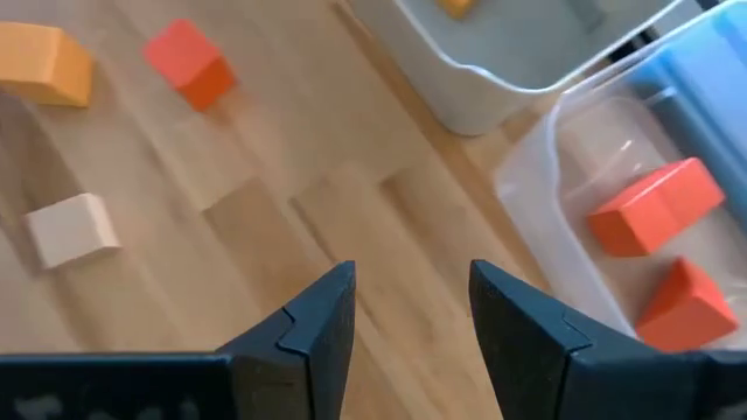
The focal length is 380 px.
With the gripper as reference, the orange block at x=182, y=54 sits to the left.
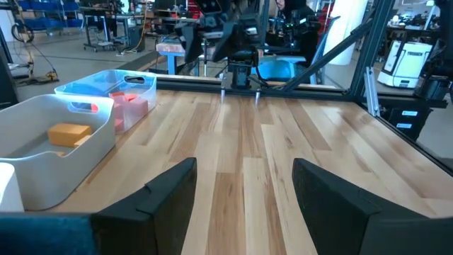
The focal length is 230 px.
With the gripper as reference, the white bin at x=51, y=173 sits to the left.
